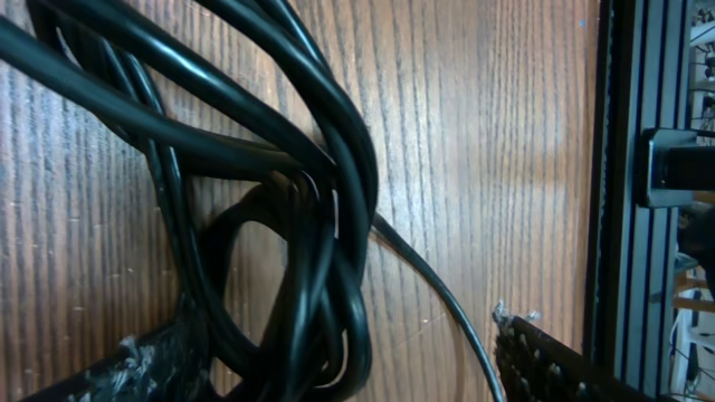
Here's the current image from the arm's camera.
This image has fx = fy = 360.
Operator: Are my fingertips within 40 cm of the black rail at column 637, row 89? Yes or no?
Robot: Yes
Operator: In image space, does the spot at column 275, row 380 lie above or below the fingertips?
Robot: Below
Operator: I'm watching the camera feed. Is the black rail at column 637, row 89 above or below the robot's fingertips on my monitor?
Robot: Above
